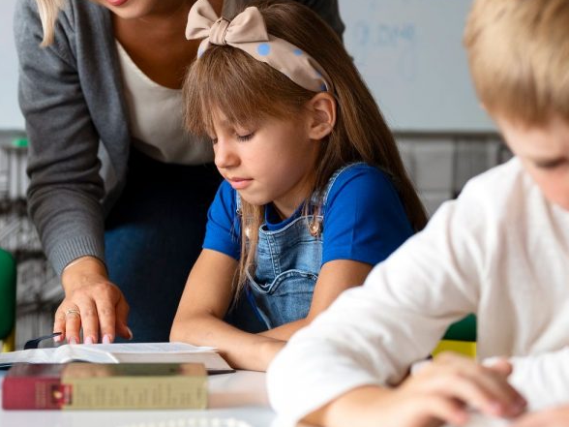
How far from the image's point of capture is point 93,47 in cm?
191

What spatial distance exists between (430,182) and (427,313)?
7.13 feet

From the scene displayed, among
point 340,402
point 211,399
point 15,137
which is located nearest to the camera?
point 340,402

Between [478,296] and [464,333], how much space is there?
0.69 meters

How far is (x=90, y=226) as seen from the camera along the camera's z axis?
1.90 metres

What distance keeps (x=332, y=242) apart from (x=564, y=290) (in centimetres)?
53

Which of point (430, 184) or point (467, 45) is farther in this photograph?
point (430, 184)

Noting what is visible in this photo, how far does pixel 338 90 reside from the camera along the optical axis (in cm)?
165

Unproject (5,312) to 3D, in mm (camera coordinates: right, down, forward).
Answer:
(-479, 169, 1953)

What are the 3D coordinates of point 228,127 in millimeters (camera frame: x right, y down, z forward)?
(-79, -122, 1609)

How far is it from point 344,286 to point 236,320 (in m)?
0.29

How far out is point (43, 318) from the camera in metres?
2.97

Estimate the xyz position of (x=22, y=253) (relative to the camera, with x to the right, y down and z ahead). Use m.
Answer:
(-0.68, 0.10, 2.94)

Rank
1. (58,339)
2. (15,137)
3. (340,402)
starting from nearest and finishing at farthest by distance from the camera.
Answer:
(340,402) → (58,339) → (15,137)

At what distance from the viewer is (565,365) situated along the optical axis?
0.95 meters

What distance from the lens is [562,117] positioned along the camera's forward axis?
0.89 m

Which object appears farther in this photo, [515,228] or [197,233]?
[197,233]

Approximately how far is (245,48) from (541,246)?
2.23ft

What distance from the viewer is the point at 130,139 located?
78.8 inches

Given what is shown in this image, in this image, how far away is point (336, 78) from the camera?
1.66 metres

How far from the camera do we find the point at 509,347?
108 cm

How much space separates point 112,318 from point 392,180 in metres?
0.45

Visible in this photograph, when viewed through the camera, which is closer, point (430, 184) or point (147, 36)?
point (147, 36)
